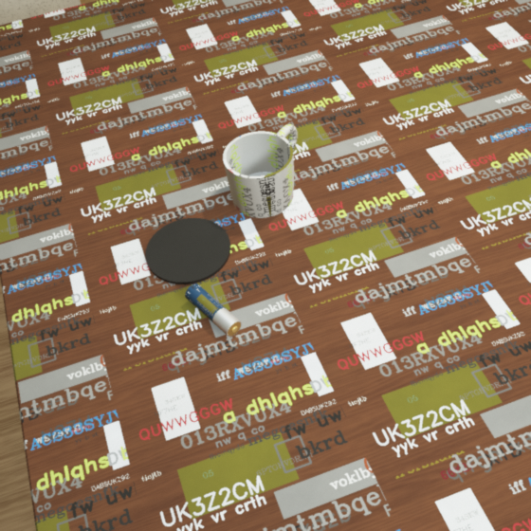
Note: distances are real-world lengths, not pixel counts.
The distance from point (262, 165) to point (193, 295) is 19.3 cm.
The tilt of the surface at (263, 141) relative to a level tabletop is 88 degrees.
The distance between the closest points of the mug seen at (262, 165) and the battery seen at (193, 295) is 11.1 cm.
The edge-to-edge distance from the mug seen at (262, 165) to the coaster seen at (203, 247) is 3.1 cm.
